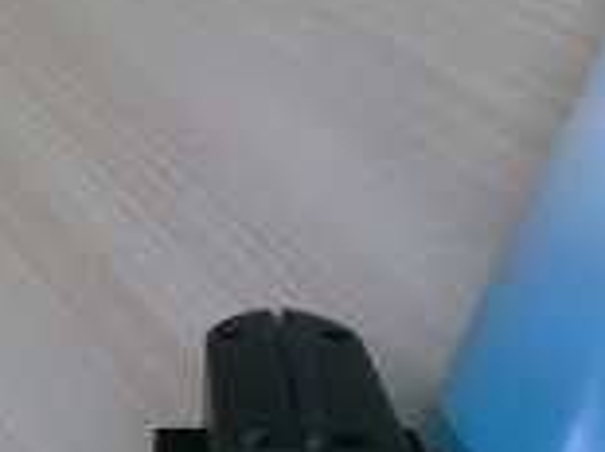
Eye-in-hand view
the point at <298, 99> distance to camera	0.151 metres
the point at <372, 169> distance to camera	0.143 metres
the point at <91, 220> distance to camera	0.142 metres
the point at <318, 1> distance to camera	0.161 metres
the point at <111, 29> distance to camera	0.162 metres
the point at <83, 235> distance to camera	0.141 metres
